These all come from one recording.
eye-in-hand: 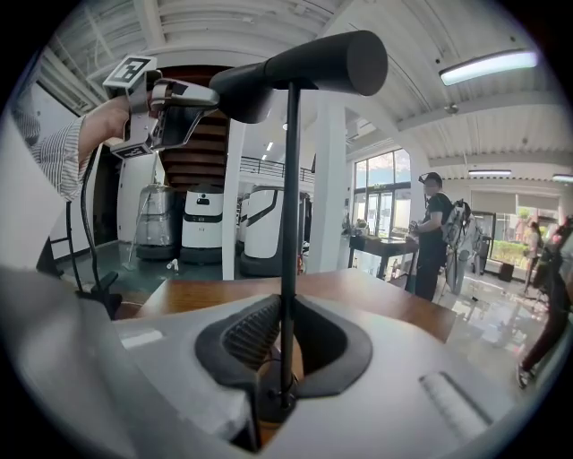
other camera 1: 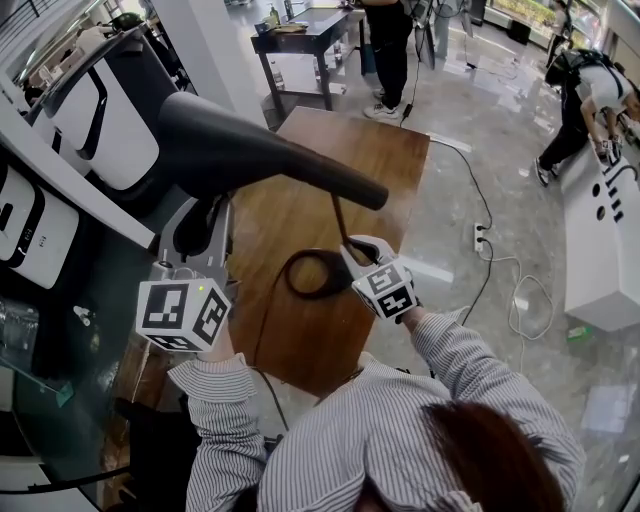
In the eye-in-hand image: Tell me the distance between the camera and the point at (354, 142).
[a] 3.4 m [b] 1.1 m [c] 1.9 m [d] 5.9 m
d
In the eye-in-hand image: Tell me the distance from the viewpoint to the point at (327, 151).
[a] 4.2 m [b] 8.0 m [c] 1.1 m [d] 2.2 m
c
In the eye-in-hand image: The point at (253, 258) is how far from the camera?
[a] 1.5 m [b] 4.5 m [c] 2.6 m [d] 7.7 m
a
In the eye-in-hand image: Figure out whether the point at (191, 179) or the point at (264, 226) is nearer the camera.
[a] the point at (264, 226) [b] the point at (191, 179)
a
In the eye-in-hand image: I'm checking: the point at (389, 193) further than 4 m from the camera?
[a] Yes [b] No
a
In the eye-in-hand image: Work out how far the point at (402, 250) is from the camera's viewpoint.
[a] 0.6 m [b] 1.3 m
b
